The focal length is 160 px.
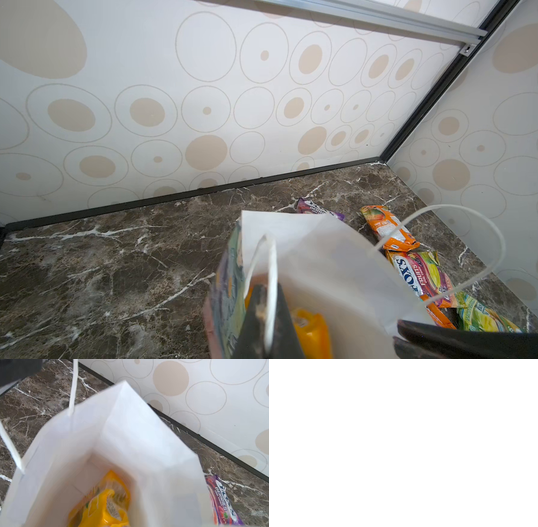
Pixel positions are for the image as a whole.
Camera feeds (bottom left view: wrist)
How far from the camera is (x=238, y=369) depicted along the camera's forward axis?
407 mm

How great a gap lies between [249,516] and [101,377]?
590 millimetres

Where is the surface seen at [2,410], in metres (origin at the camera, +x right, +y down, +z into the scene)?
(-0.374, -0.085, 0.420)

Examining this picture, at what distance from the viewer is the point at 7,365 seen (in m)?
0.07

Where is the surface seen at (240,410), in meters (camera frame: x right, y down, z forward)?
(0.278, -0.082, 0.472)

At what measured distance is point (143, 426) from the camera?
20.0cm

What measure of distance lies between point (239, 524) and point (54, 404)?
57.2 cm

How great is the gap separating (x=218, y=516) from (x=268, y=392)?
11.40 inches

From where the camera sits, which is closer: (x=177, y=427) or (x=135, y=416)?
(x=135, y=416)

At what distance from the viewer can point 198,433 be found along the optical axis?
0.59 meters

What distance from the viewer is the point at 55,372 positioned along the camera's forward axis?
1.721 feet

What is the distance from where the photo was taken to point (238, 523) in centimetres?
42.4

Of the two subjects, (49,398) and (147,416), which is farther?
(49,398)

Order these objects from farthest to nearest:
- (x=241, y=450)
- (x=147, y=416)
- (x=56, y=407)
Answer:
(x=241, y=450), (x=56, y=407), (x=147, y=416)

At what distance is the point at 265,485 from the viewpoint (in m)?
0.54

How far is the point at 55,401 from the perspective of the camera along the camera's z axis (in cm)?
47.6

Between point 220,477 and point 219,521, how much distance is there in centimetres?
14.7

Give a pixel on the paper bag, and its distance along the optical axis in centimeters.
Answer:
[147,440], 21.0 centimeters
